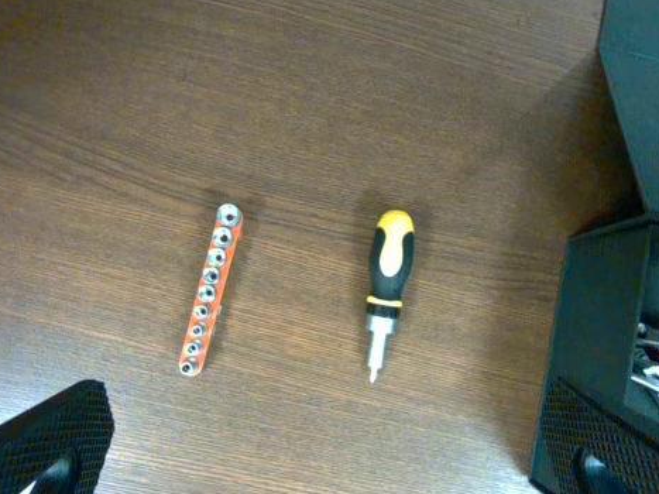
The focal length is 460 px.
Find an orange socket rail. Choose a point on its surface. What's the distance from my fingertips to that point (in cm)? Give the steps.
Where the fingertips would meet: pixel (325, 403), depth ≈ 9.5 cm
Orange socket rail: pixel (230, 220), depth ≈ 32.2 cm
Ahead = object depth - fingertip depth = 32.2 - 9.5 = 22.7 cm
Right of the fingertips ≈ -6.9 cm
Down from the fingertips ≈ -4.8 cm
Straight-line distance = √(ahead² + right² + down²) = √(22.7² + (-6.9)² + (-4.8)²) = 24.2 cm
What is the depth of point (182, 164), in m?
0.343
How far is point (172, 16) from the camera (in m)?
0.361
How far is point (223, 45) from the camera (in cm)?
36.0
